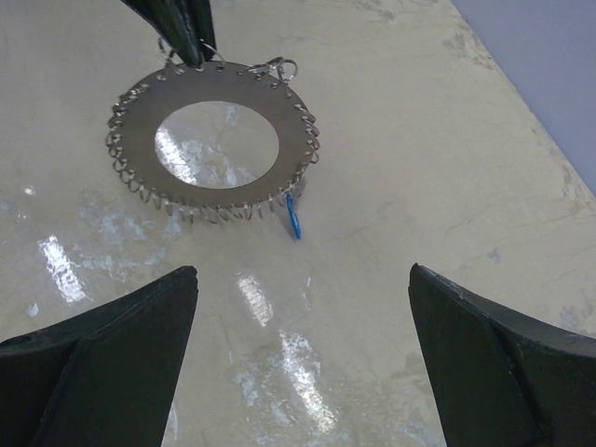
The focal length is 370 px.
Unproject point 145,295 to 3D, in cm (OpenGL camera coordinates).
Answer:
(-4.7, -1.9, -10.6)

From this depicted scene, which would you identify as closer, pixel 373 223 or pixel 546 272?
pixel 373 223

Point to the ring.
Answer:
[291, 140]

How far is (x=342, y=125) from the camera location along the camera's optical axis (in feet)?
1.34

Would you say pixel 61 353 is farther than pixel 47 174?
No

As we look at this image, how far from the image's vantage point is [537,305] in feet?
1.31

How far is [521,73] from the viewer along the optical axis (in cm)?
46.8

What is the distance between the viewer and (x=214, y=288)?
0.34 m

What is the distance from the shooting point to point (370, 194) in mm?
393

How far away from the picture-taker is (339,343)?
34.6cm

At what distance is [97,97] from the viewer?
14.17 inches

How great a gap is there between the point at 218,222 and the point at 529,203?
1.187 ft

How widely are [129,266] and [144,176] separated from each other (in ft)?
0.37

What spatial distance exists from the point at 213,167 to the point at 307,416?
251mm

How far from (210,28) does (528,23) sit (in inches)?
16.88

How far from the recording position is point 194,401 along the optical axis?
30.9 cm

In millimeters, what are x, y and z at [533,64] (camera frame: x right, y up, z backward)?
(285, 206, -453)

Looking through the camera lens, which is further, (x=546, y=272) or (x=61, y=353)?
(x=546, y=272)
